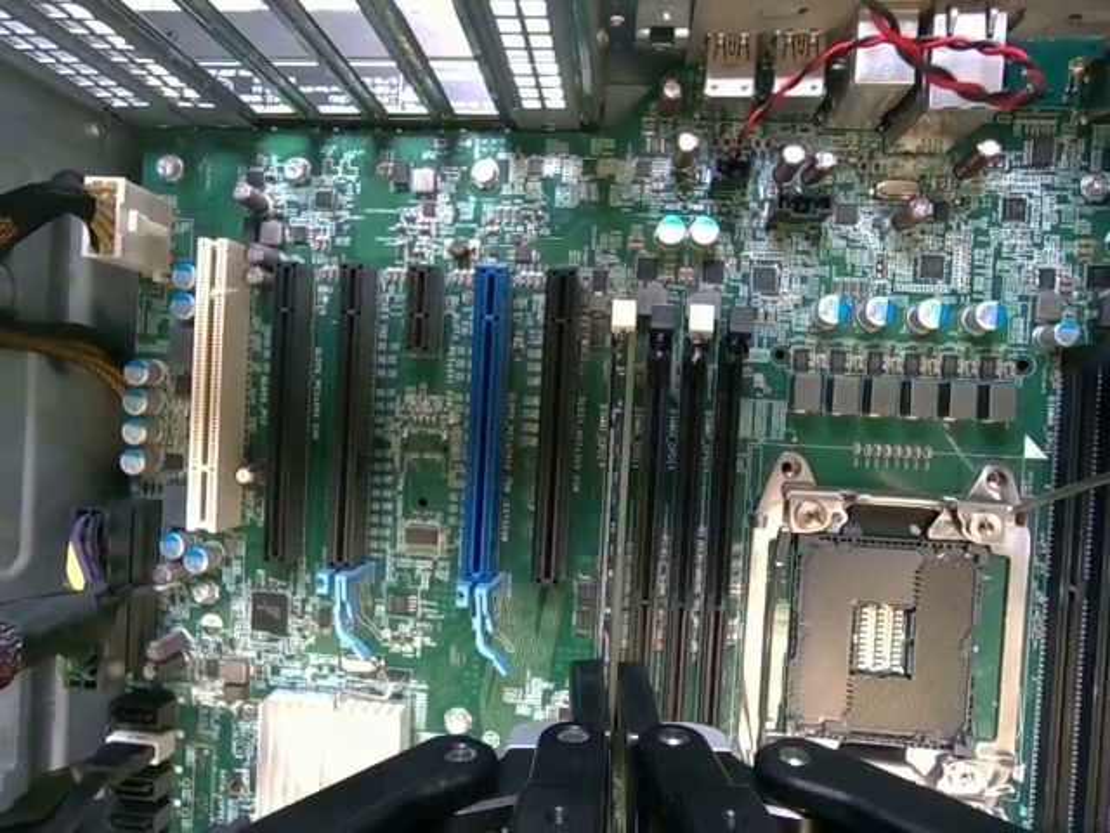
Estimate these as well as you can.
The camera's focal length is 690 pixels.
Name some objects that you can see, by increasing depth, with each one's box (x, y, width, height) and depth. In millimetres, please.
- blue silver capacitor: [959, 300, 49, 37]; 182 mm
- blue silver capacitor: [855, 297, 42, 36]; 186 mm
- blue silver capacitor: [812, 293, 38, 37]; 187 mm
- black expansion slot: [1035, 345, 75, 488]; 188 mm
- green motherboard: [144, 109, 966, 724]; 192 mm
- black memory slot: [699, 335, 49, 390]; 195 mm
- blue expansion slot: [458, 266, 52, 409]; 196 mm
- black expansion slot: [532, 267, 49, 316]; 196 mm
- white power connector: [82, 177, 95, 102]; 196 mm
- black memory slot: [664, 342, 44, 378]; 197 mm
- white expansion slot: [186, 238, 65, 295]; 197 mm
- black memory slot: [630, 330, 43, 335]; 197 mm
- black expansion slot: [404, 264, 40, 92]; 200 mm
- black expansion slot: [326, 264, 52, 303]; 200 mm
- black expansion slot: [264, 264, 50, 302]; 202 mm
- blue silver capacitor: [170, 264, 26, 28]; 205 mm
- blue silver capacitor: [168, 292, 28, 29]; 205 mm
- blue silver capacitor: [160, 531, 39, 30]; 206 mm
- blue silver capacitor: [182, 541, 43, 33]; 208 mm

